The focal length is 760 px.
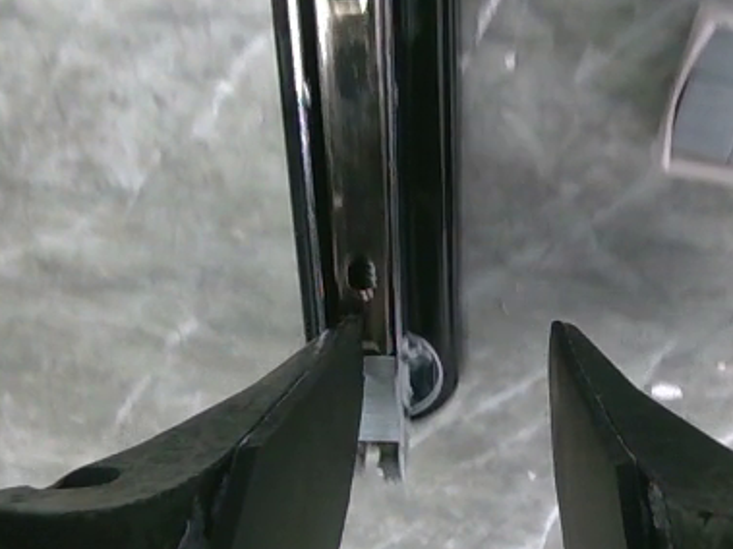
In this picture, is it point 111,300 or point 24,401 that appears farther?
point 24,401

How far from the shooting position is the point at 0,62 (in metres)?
0.16

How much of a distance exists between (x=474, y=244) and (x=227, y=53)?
0.07m

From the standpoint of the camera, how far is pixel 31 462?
0.758 feet

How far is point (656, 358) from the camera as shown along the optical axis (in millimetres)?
182

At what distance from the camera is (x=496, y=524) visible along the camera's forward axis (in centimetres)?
22.5

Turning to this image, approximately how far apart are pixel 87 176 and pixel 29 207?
0.02 m

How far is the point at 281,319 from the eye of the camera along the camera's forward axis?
190 mm

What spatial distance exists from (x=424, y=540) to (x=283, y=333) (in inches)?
3.39

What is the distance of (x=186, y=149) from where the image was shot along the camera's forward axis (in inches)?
6.54

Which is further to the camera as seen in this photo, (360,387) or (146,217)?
(146,217)

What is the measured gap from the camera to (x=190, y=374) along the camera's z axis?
0.20 metres

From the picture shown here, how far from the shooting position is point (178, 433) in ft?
0.31

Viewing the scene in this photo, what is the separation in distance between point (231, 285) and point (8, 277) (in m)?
0.05

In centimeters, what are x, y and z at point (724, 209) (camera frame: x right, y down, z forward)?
(7.8, -1.4, 15.7)

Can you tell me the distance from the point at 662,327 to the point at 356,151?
3.55 inches

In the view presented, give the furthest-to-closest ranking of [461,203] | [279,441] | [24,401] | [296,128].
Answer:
[24,401] → [461,203] → [296,128] → [279,441]

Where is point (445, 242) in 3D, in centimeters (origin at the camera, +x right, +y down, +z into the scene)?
(1.7, -0.7, 16.5)

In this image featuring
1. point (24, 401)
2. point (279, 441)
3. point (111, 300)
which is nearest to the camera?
point (279, 441)

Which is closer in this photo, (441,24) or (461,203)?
(441,24)

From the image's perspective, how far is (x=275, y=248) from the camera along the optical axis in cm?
17.8

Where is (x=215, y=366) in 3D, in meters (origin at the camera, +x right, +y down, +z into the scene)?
(-0.037, 0.023, 0.201)

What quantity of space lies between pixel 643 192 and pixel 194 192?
97mm
